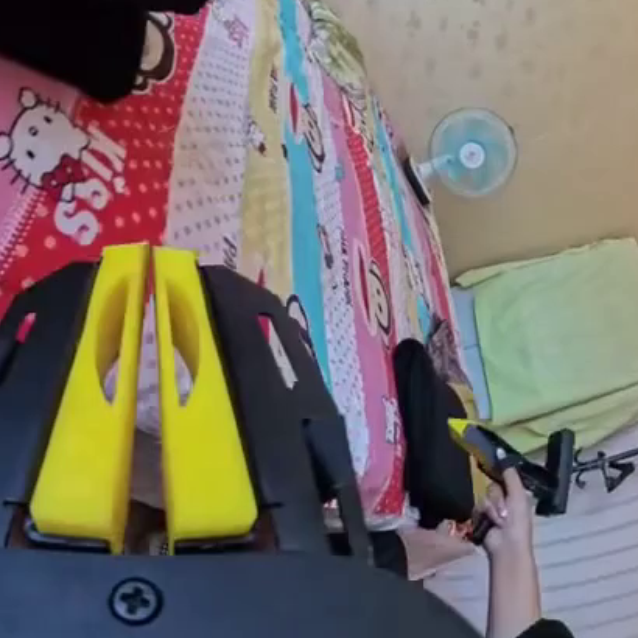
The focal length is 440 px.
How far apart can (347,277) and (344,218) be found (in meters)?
0.174

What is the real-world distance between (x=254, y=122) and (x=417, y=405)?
632mm

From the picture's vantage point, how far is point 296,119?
892mm

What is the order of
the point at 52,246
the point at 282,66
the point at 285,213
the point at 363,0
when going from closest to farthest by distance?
1. the point at 52,246
2. the point at 285,213
3. the point at 282,66
4. the point at 363,0

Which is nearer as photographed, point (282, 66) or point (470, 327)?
point (282, 66)

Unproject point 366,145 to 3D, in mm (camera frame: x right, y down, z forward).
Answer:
(179, -554, 1402)

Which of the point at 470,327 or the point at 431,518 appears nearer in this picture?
the point at 431,518

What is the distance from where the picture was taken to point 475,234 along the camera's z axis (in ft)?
8.921

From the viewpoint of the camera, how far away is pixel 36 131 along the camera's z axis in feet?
0.879

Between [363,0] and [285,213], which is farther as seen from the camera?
[363,0]

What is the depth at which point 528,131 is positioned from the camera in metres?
2.149

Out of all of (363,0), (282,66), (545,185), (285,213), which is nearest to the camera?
(285,213)

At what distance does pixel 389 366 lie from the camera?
0.945 meters

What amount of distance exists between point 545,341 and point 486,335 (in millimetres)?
371

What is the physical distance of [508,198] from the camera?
249.8 centimetres

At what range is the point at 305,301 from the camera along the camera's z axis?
0.650 m

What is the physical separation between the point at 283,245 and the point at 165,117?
0.253 m

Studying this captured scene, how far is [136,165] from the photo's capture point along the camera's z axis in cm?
36.6

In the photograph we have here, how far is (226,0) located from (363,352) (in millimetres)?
756

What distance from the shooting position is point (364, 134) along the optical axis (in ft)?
4.707

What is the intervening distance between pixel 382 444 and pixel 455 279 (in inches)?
95.50

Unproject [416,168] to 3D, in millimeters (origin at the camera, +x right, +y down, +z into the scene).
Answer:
(491, -684, 2050)

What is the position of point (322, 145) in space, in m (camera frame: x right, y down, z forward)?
(0.025, -0.406, 1.010)
